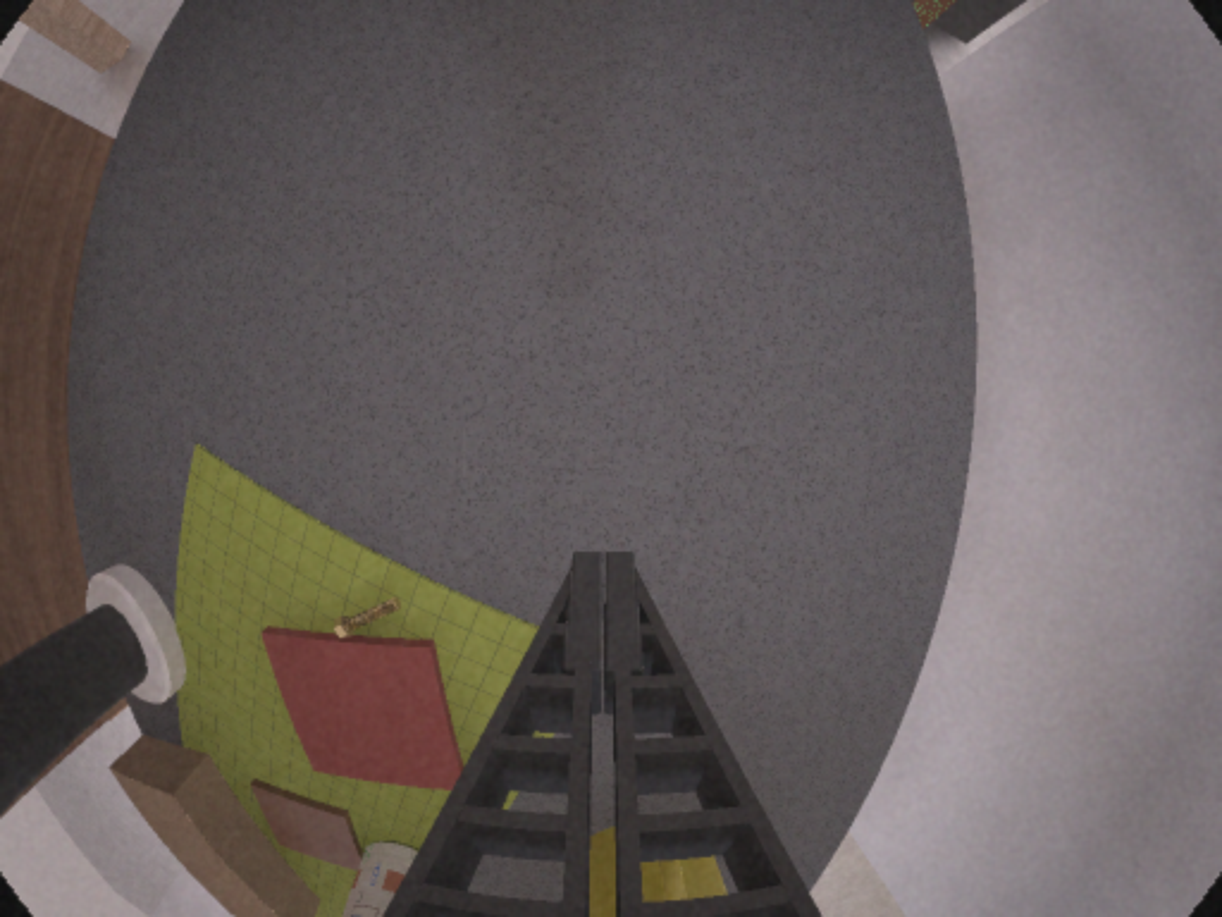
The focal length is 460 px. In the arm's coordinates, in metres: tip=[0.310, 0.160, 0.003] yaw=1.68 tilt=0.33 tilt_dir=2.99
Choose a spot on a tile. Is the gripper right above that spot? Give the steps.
Tile: pixel (368, 705)
Where the gripper would land: (591, 521)
Offset right in the image ~ -0.111 m
Offset up in the image ~ -0.093 m
Image right, in the arm's axes = (cos(yaw), sin(yaw)) = (cos(1.68), sin(1.68)) = (-0.109, 0.994)
Image up, in the arm's axes = (-sin(yaw), cos(yaw)) = (-0.994, -0.109)
Move = offset right * image right + offset up * image up = -0.111 * (-0.109, 0.994) + (-0.093) * (-0.994, -0.109) = (0.105, -0.100) m
Goal = tip + move = (0.310, 0.160) + (0.105, -0.100) = (0.415, 0.060) m
Length of the move = sqrt(0.105**2 + (-0.100)**2) = 0.145 m
Lined up (within 0.02 m)? 0.145 >= 0.02, so no
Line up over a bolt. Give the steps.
Bolt: pixel (363, 617)
Where the gripper would land: (591, 521)
Offset right in the image ~ -0.102 m
Offset up in the image ~ -0.043 m
Image right, in the arm's axes = (cos(yaw), sin(yaw)) = (cos(1.68), sin(1.68)) = (-0.109, 0.994)
Image up, in the arm's axes = (-sin(yaw), cos(yaw)) = (-0.994, -0.109)
Move = offset right * image right + offset up * image up = -0.102 * (-0.109, 0.994) + (-0.043) * (-0.994, -0.109) = (0.054, -0.097) m
Goal = tip + move = (0.310, 0.160) + (0.054, -0.097) = (0.364, 0.063) m
Length of the move = sqrt(0.054**2 + (-0.097)**2) = 0.111 m
Lined up before the move (within 0.02 m)? 0.111 >= 0.02, so no
